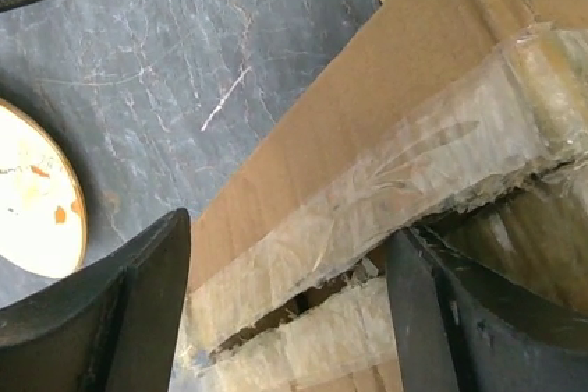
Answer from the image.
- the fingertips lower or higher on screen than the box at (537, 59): lower
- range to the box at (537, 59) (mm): 98
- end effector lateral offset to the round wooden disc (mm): 261 left
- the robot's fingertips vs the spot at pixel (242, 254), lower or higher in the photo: higher
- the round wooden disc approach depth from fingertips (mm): 217
